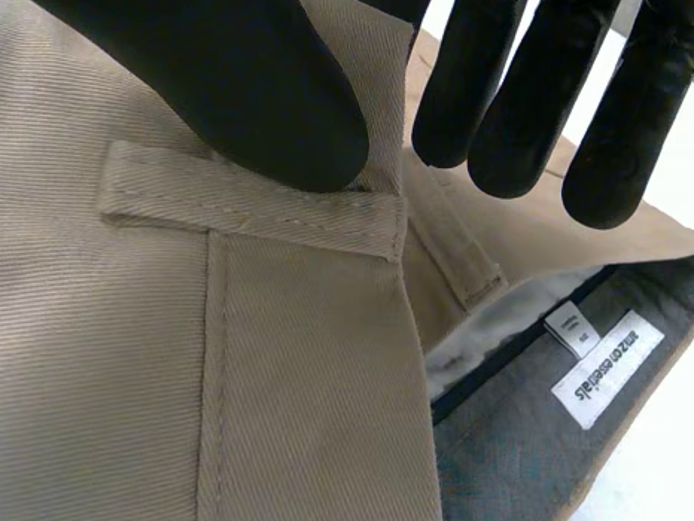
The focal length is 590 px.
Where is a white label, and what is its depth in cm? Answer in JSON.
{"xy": [586, 390], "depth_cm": 20.7}
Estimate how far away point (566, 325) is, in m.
0.228
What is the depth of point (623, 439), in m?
0.197
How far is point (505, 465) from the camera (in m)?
0.174
